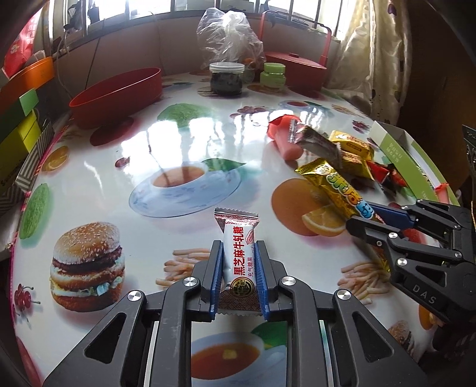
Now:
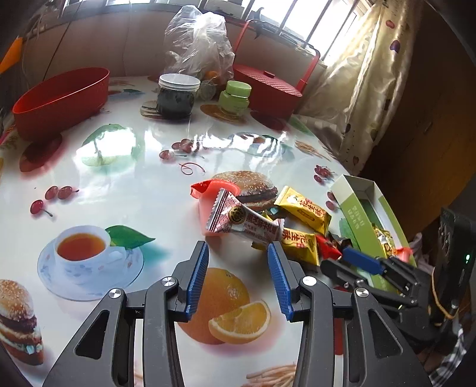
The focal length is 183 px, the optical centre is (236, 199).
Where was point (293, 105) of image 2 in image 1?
[321, 77]
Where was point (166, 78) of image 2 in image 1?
[216, 65]
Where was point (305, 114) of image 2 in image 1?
[333, 88]
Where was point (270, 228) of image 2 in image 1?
[331, 145]
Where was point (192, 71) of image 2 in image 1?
[232, 59]
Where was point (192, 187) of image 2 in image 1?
[269, 122]
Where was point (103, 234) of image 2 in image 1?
[200, 165]
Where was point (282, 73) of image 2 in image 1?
[304, 53]
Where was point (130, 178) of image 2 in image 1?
[212, 131]
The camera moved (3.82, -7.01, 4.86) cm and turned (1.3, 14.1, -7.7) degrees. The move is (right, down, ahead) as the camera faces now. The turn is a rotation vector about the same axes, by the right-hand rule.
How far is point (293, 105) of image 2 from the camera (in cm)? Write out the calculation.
Match in image 1: (321, 77)
Lens distortion: too large to triangulate
Depth ≈ 41.3 cm
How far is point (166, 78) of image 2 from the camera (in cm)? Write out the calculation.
Match in image 1: (216, 65)
Lens distortion: too large to triangulate
Depth ≈ 23.2 cm
